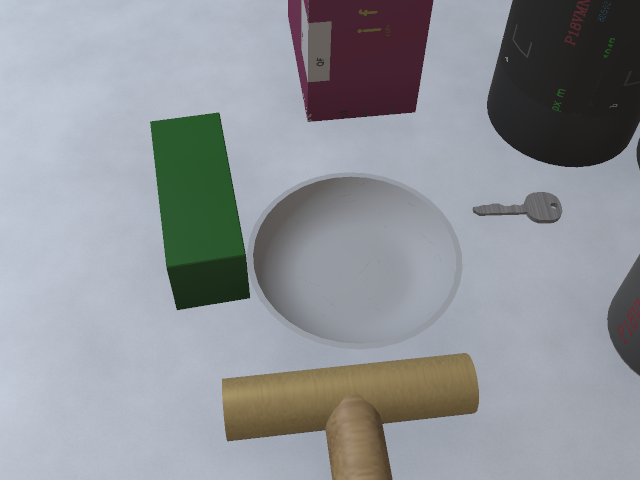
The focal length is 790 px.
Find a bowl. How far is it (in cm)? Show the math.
Position in the image: (354, 260)
Opposite edges: (247, 260), (461, 260)
Size in pixels = 461 - 247 = 214 px
Physical size ~ 10.4 cm
Distance from the camera = focal length * physical size / size in pixels = 790 * 10.4 / 214 = 38.4 cm
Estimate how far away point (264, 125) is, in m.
0.465
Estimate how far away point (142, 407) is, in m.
0.358
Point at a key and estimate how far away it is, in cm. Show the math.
Position in the image: (530, 208)
Opposite edges: (473, 208), (561, 208)
Size in pixels = 561 - 473 = 88 px
Physical size ~ 4.8 cm
Distance from the camera = focal length * physical size / size in pixels = 790 * 4.8 / 88 = 43.1 cm
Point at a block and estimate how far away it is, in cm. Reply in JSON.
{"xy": [198, 212], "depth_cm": 37.7}
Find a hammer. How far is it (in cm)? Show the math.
Position in the image: (350, 405)
Opposite edges: (226, 437), (476, 411)
Size in pixels = sqrt((476 - 226)**2 + (437 - 411)**2) = 251 px
Physical size ~ 11.0 cm
Distance from the camera = focal length * physical size / size in pixels = 790 * 11.0 / 251 = 34.6 cm
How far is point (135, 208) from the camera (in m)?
0.426
